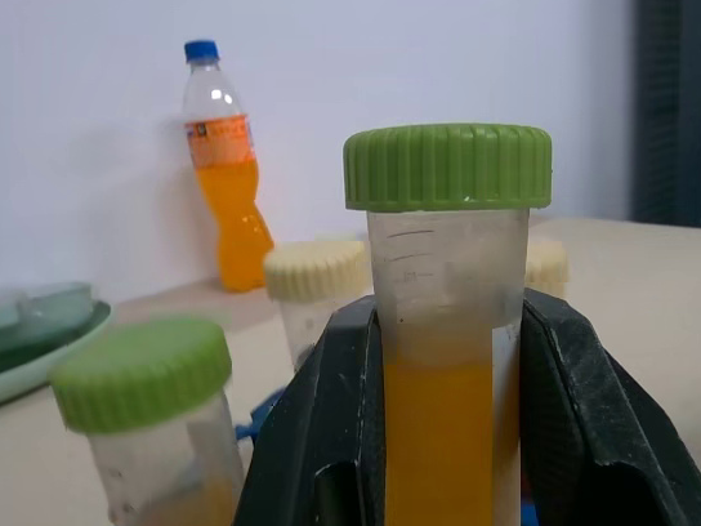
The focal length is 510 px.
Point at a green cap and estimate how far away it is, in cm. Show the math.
Pixel: (143, 374)
Opposite edges: (56, 396), (228, 352)
Apparent size = sqrt((228 - 56)**2 + (396 - 352)**2) = 178 px
Real size ~ 4.0 cm
Depth = focal length * real size / apparent size = 510 * 4.0 / 178 = 11.5 cm
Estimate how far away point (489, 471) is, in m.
0.083
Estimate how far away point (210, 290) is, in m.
0.572
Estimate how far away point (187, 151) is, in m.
0.575
